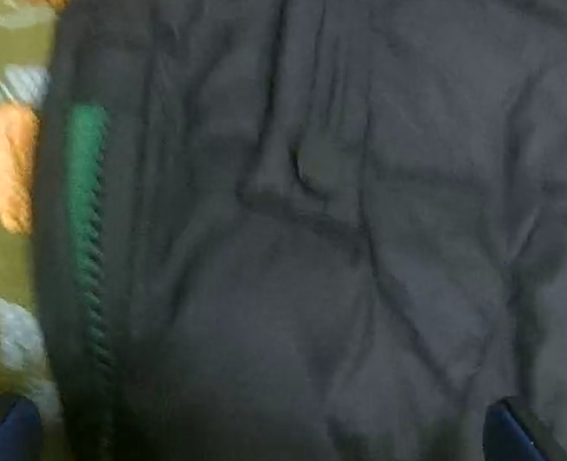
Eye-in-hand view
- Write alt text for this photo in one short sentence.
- A dark, wrinkled fabric item with a green strip along its left edge lies on a patterned surface.
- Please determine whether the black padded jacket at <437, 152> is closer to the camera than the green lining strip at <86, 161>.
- no
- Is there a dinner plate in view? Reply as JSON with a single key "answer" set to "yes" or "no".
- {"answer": "no"}
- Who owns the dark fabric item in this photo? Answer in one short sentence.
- The photo can't show who owns it, so I can't tell.
